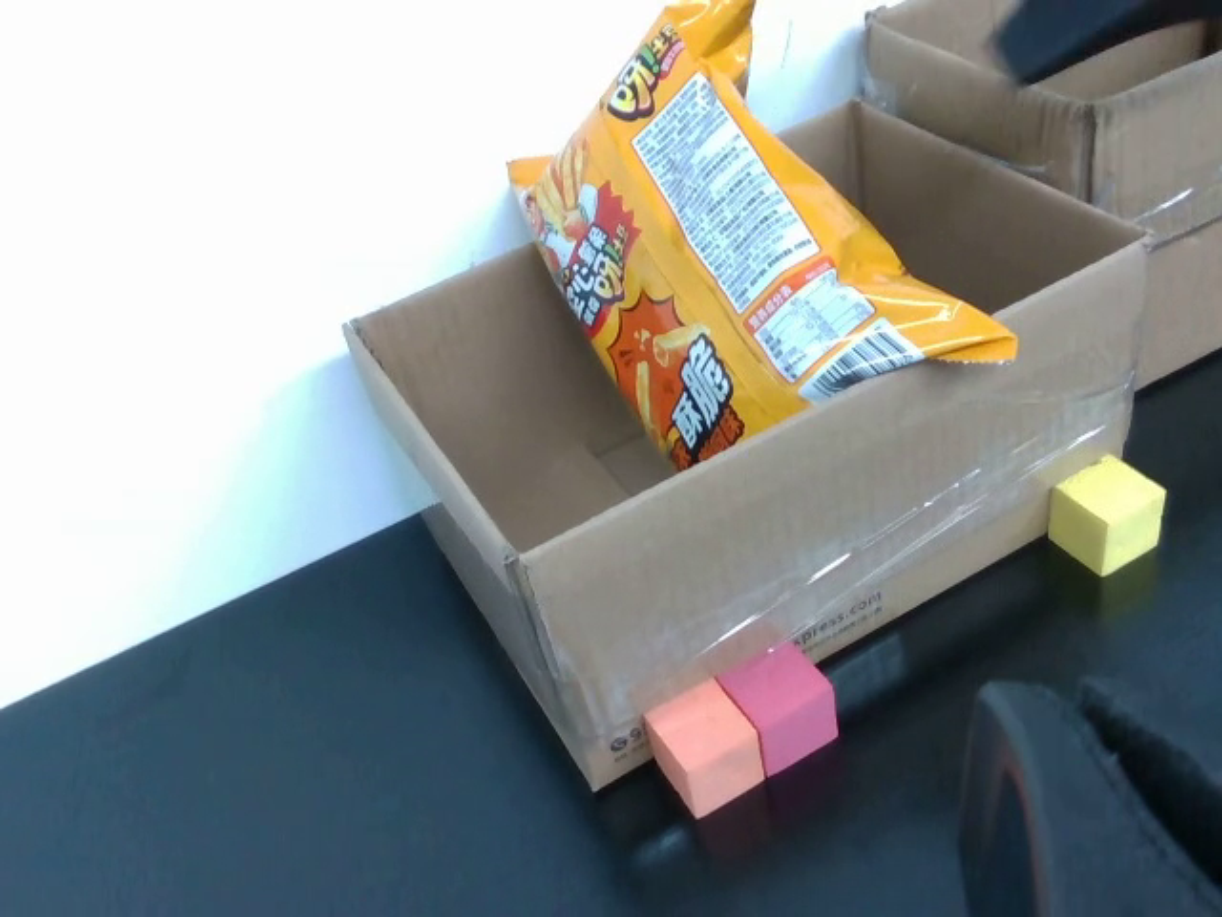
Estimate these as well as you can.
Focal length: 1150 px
Question: Depth to the box at 625,577, please.
(A) 20.4 cm
(B) 44.4 cm
Answer: (B) 44.4 cm

Question: Before I do anything, I need to know how wide the orange block at 707,746 is.
(A) 4.3 cm
(B) 0.9 cm
(C) 2.0 cm
(D) 0.4 cm
Answer: (A) 4.3 cm

Question: How long would a straight line from the snack bag at 732,291 to the box at 625,577 be?
(A) 14.1 cm
(B) 8.3 cm
Answer: (A) 14.1 cm

Question: What's the depth to the orange block at 707,746?
(A) 89.9 cm
(B) 168.3 cm
(C) 48.1 cm
Answer: (C) 48.1 cm

